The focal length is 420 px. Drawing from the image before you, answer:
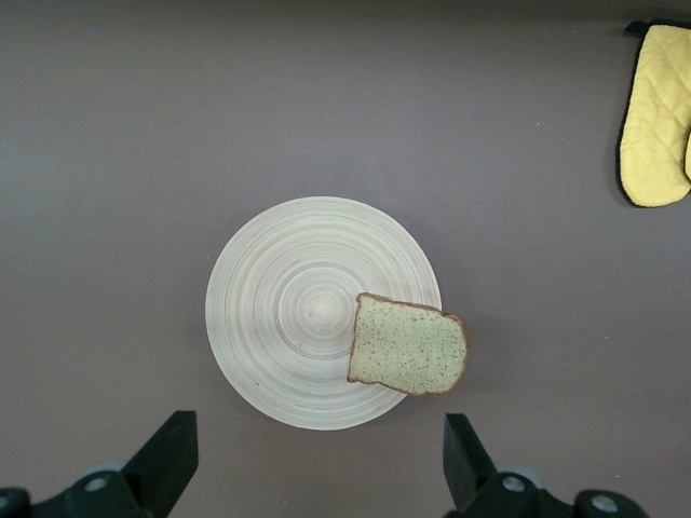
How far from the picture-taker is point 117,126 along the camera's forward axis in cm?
56.2

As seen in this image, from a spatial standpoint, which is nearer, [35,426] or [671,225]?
[671,225]

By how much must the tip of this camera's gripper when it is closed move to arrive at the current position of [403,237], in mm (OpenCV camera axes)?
(78, -94, 359)

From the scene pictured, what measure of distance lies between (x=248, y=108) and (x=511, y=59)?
35.0 centimetres

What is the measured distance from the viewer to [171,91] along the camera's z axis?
0.557 metres

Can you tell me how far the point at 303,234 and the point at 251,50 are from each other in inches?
10.08

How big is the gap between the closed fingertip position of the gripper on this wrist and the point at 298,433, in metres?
0.453

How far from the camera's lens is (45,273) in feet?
1.893

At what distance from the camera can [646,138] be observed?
1.726ft

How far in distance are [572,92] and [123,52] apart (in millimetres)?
597

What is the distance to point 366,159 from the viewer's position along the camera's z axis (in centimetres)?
55.5

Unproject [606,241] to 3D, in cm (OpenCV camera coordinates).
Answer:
(34.1, -3.0, 54.9)

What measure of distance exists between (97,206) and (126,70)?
0.188 metres

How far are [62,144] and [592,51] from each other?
2.350ft

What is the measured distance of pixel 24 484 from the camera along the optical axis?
59.3cm

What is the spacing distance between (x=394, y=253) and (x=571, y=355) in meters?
0.279

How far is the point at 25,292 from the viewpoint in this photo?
579 millimetres

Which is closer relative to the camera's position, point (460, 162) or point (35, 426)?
point (460, 162)

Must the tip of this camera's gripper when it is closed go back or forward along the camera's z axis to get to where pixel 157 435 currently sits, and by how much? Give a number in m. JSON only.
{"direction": "back", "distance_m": 0.034}

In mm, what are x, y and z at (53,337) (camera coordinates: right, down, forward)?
(-414, 104, 581)

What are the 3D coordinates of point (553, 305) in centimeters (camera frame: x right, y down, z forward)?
(27.3, 5.7, 55.6)

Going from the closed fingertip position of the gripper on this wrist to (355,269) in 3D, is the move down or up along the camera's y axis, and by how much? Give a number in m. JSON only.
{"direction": "up", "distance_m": 0.055}

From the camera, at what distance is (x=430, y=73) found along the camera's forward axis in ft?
1.787

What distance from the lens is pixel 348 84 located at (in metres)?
0.549
